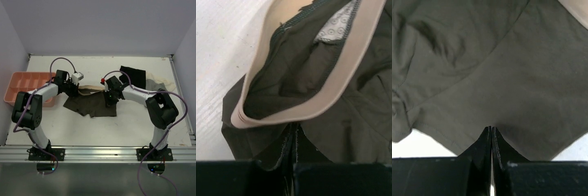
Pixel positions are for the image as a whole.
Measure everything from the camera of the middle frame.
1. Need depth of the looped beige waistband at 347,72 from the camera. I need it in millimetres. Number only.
158
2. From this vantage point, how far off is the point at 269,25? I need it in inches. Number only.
6.2
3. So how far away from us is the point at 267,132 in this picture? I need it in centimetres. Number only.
17.4
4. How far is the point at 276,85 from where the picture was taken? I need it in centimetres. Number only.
17.0
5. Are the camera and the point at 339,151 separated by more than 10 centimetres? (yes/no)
Yes
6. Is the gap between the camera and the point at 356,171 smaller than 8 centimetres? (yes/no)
Yes
